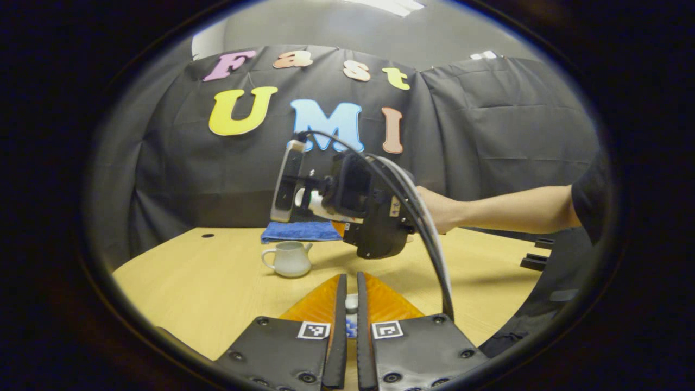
Question: Along the camera's depth axis, how much farther is the blue cloth @ [302, 231] than the teapot @ [288, 259] (cm)? No need to be exact.
Answer: 28

Question: Tell me the distance from the viewpoint to the surface at [456, 222]. (in cm) No need to be exact.
Answer: 24

Question: Tell me the distance from the viewpoint to the surface at [241, 279]. (in cm) No need to be exact.
Answer: 29

Question: Identify the one closer to the camera: the surface at [220, 193] or the surface at [240, 303].
Answer: surface at [240, 303]

Question: Could you check if the surface at [449, 139] is closer to the camera than 200 cm?
Answer: Yes

Question: how far away is the surface at [223, 227] from the camera in this shot
(in cm) No need to be exact.
Answer: 67

Question: distance from camera to the surface at [259, 252] (cm)? No need to be exact.
Answer: 46

